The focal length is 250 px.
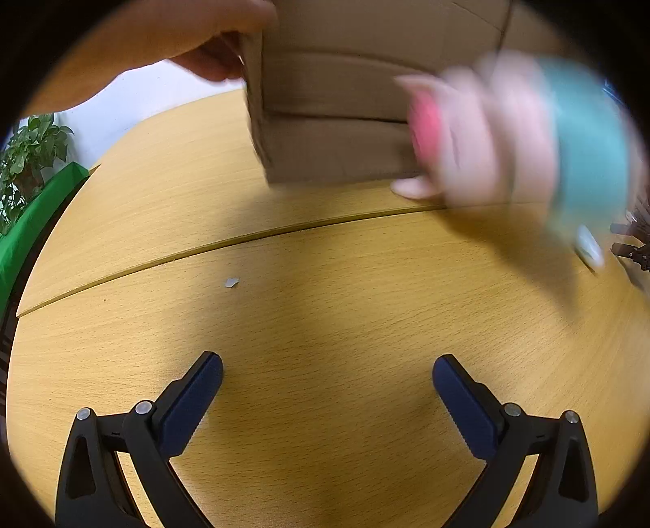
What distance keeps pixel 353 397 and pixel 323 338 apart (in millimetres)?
31

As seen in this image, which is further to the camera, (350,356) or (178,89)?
(178,89)

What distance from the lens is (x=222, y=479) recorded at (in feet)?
0.245

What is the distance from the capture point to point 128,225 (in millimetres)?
176

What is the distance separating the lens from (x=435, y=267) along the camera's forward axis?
14.0 cm

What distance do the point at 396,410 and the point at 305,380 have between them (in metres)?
0.043

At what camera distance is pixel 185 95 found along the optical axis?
53.9 cm

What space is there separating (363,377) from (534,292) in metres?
0.132

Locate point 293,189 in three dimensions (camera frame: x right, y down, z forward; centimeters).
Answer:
(-2.6, -7.2, 18.8)

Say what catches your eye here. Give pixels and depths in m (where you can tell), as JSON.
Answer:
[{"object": "tiny pale scrap", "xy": [232, 282], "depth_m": 0.136}, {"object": "wooden desk", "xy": [325, 308], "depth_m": 0.126}, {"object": "potted plant", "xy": [29, 150]}]

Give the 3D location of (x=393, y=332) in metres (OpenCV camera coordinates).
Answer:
(0.033, 0.025, 0.117)

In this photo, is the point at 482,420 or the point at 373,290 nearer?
the point at 482,420

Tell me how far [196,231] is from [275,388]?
12.6cm

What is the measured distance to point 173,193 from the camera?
199 mm

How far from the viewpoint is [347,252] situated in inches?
5.82

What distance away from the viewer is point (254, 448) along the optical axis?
8.5cm

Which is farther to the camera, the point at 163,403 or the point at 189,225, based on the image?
the point at 189,225

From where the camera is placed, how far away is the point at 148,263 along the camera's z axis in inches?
5.75
